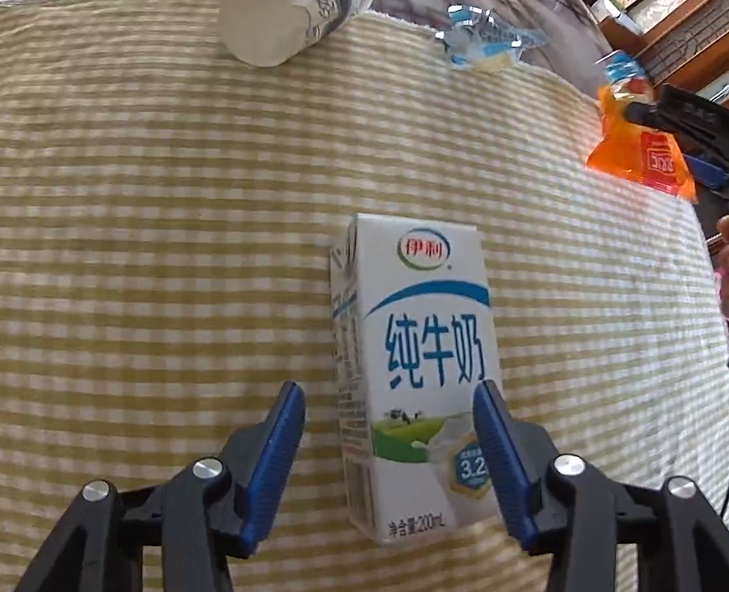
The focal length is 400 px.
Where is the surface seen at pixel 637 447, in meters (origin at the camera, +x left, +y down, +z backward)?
(-0.175, 0.100, -0.201)

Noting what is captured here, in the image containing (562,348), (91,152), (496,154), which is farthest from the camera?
(496,154)

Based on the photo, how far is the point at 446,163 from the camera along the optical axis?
0.203 metres

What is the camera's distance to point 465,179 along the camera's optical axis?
20.4cm

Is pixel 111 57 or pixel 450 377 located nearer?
pixel 450 377

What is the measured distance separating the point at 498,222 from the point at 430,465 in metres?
0.137

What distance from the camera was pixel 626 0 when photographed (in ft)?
5.649

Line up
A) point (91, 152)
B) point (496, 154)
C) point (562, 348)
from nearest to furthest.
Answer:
point (91, 152), point (562, 348), point (496, 154)

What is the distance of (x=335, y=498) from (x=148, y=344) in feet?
0.297

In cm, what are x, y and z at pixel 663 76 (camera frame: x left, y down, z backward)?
(-178.0, -133.0, -163.3)

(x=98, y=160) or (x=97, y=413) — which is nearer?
(x=97, y=413)

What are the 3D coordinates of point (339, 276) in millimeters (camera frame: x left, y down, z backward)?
(9, -7, -149)

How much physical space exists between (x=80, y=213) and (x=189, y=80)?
0.085 meters

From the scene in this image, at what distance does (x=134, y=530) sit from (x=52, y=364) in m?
0.088

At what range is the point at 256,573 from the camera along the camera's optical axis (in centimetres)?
12.1

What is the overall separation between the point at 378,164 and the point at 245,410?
12.6cm

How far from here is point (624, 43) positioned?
1.769m

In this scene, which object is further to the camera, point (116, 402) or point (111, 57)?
point (111, 57)

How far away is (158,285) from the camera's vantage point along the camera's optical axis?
0.138m

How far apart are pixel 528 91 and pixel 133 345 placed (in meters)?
0.299

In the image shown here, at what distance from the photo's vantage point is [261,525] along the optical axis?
0.238ft

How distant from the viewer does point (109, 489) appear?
6.7 cm

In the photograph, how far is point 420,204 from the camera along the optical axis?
0.618 feet
